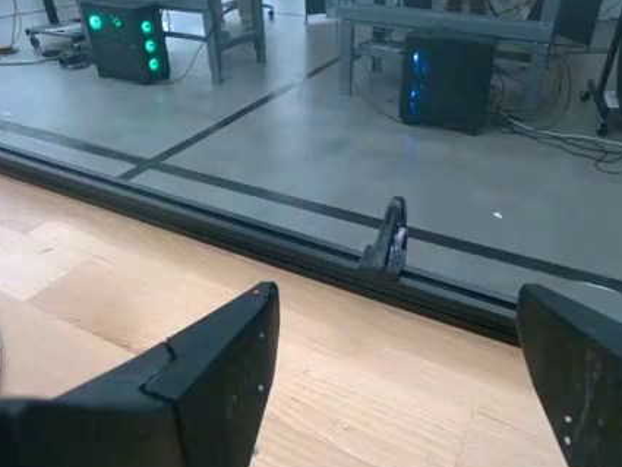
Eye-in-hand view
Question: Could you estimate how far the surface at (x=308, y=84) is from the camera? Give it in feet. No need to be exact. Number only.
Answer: 10

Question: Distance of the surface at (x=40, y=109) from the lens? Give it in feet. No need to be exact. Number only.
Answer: 9

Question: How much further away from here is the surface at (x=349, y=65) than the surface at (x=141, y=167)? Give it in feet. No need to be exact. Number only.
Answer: 3

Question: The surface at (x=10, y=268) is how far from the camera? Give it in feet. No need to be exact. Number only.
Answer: 1

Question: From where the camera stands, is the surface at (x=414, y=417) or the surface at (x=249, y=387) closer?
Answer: surface at (x=249, y=387)

